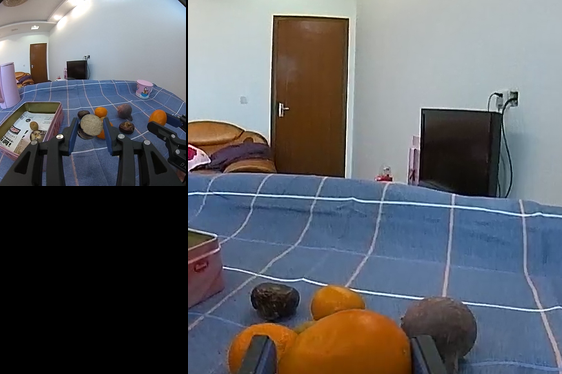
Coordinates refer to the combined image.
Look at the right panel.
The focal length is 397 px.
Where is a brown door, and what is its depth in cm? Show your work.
Pixel: (309, 96)
Edges: (270, 95), (347, 97)
Span in the image = √((347 − 270)² + (97 − 95)²) = 77 px
Actual span ≈ 87.6 cm
Distance = focal length × actual span ÷ span in the image = 397 × 87.6 ÷ 77 = 451.7 cm
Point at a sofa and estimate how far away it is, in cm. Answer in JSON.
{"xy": [204, 141], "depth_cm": 377.9}
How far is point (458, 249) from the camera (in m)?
0.44
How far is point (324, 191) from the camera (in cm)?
52.5
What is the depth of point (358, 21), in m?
4.03
